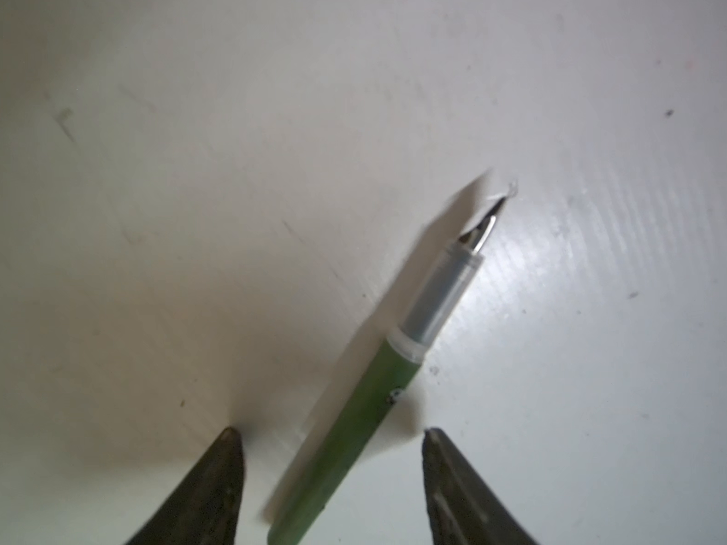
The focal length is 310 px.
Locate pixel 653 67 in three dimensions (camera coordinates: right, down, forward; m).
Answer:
(0.069, -0.046, 0.081)

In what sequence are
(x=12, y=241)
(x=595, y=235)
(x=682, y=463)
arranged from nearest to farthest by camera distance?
(x=12, y=241), (x=595, y=235), (x=682, y=463)

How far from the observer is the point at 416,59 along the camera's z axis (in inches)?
2.78

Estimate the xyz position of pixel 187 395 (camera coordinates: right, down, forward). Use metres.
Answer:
(-0.052, 0.034, 0.086)

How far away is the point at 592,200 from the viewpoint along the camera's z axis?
0.292 ft

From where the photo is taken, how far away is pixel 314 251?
80mm

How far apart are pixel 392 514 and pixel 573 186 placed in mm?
116

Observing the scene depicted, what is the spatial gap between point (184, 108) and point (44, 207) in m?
0.040

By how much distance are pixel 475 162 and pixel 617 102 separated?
3.7cm

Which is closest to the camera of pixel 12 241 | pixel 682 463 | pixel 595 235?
pixel 12 241

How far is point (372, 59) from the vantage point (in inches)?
2.72

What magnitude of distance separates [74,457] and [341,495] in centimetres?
8.4

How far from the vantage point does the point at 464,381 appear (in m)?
0.101

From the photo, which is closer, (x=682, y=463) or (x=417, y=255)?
(x=417, y=255)

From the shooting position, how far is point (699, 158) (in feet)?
0.298

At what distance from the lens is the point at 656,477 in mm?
128

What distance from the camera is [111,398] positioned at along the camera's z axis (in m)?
0.081

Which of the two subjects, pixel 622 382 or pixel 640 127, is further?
pixel 622 382

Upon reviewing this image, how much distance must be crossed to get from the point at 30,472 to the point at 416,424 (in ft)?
0.390

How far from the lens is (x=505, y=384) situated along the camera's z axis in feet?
0.339

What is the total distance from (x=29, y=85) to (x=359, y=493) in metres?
0.138

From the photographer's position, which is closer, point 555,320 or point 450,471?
point 450,471

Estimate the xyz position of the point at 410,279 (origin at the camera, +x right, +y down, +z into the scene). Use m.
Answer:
(0.012, 0.002, 0.087)
